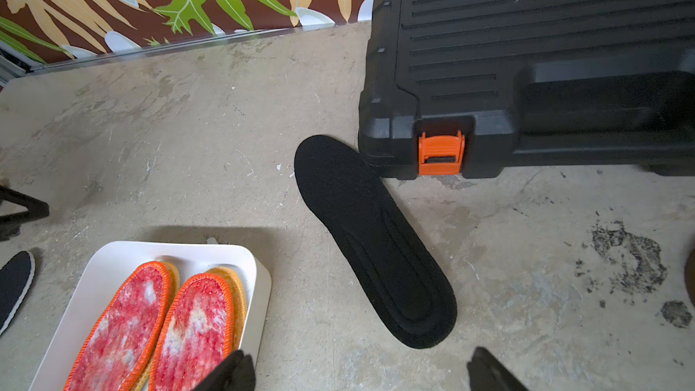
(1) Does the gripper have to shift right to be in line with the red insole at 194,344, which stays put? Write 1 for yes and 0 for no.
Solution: 0
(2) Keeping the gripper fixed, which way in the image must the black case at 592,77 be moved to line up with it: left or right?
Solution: left
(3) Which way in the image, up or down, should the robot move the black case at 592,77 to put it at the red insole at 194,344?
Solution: down
